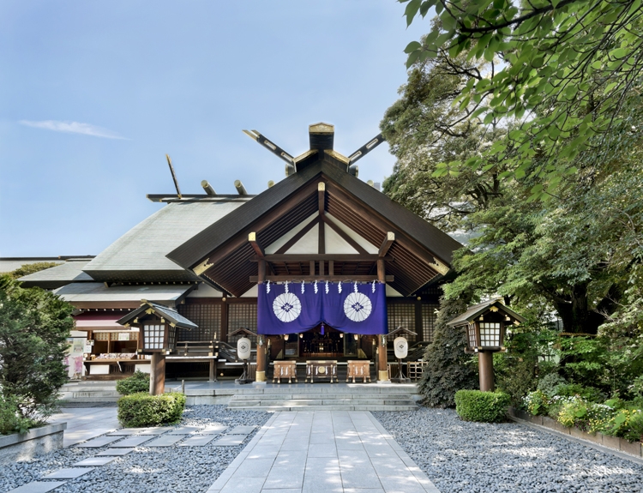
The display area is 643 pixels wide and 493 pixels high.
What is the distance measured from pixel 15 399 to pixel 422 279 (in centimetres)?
1078

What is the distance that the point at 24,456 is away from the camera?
539 cm

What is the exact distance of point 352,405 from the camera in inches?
392

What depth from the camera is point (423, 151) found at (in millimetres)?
11852

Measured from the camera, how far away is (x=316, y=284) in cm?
1260

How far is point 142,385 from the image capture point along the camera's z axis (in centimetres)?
1031

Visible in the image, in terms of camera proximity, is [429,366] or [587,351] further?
[429,366]

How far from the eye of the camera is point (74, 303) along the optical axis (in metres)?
14.1

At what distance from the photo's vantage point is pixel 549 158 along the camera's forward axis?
138 inches

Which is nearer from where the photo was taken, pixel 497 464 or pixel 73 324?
pixel 497 464

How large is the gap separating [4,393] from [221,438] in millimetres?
3028

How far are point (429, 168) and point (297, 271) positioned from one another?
6640mm

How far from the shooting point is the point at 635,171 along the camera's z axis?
5.18m

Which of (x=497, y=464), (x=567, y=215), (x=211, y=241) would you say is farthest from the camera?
(x=211, y=241)

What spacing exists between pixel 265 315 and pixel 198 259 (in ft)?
8.62

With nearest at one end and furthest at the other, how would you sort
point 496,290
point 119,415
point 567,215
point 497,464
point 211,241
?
point 497,464
point 567,215
point 119,415
point 496,290
point 211,241

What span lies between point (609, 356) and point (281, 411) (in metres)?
6.42

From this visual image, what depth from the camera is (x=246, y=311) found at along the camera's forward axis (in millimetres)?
15375

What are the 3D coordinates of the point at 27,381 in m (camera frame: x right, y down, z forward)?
(-4.00, 1.83, 5.76)

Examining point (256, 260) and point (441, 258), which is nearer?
point (441, 258)

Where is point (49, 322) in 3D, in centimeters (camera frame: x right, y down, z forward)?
(-390, 109, 607)

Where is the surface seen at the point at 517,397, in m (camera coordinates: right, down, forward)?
(3.76, 2.90, 8.15)

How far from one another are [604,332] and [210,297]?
12.1 meters
